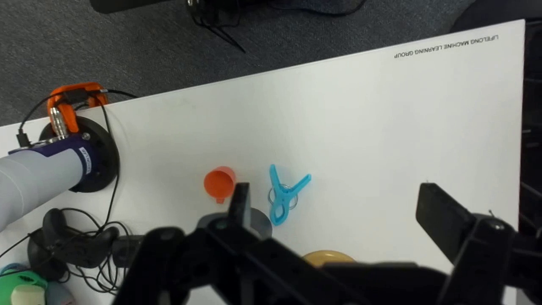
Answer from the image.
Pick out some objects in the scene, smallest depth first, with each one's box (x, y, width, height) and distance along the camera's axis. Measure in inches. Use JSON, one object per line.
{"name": "orange clamp", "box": [47, 82, 61, 51], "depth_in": 23.4}
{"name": "orange plastic cup", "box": [204, 166, 32, 38], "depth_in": 23.9}
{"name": "blue plastic clamp", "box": [269, 164, 43, 62], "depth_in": 24.4}

